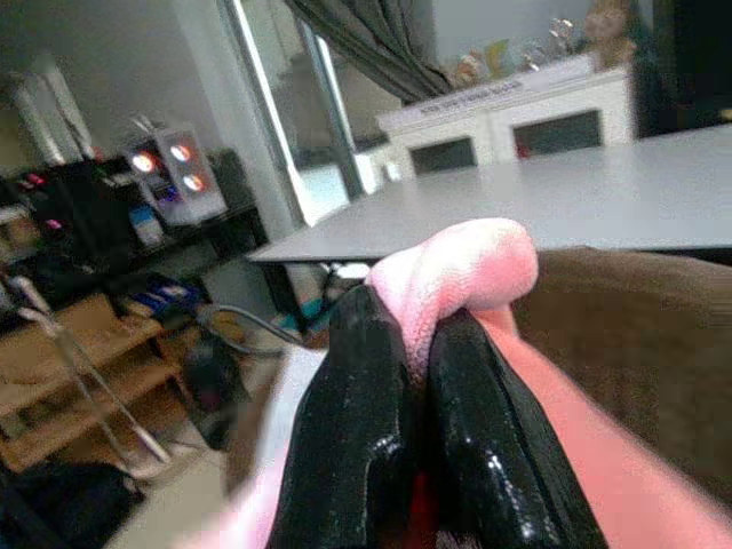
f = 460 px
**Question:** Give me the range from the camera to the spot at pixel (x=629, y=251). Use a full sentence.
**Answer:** From where the picture was taken, the spot at pixel (x=629, y=251) is about 0.624 metres away.

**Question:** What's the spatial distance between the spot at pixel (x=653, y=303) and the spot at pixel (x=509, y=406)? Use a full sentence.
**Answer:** The distance from the spot at pixel (x=653, y=303) to the spot at pixel (x=509, y=406) is 0.548 metres.

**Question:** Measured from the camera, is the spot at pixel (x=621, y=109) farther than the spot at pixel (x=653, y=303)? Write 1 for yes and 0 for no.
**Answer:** 1

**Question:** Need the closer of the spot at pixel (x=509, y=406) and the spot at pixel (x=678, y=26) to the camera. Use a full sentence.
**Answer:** Looking at the spot at pixel (x=509, y=406) and the spot at pixel (x=678, y=26), the camera sits closer to the spot at pixel (x=509, y=406).

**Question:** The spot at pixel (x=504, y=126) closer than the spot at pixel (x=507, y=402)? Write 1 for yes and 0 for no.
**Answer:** 0

